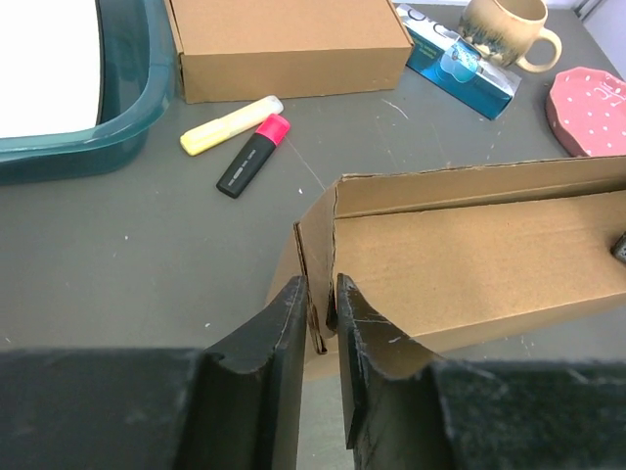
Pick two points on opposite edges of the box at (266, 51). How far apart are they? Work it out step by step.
Physical size ≈ 25.5 cm
Opposite edges: (178, 51), (410, 51)
Size in the image = 410 - 178 = 232 px
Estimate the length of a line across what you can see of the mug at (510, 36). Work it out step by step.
Physical size ≈ 11.5 cm
Opposite edges: (462, 36), (557, 36)
Size in the image = 557 - 462 = 95 px
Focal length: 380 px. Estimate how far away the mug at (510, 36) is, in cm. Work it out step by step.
Depth = focal length × physical size / size in the image = 380 × 11.5 / 95 = 46.0 cm
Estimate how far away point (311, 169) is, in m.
0.408
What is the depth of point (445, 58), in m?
0.487
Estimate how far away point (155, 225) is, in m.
0.344
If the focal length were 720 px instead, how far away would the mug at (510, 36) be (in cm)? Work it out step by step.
Depth = focal length × physical size / size in the image = 720 × 11.5 / 95 = 87.2 cm
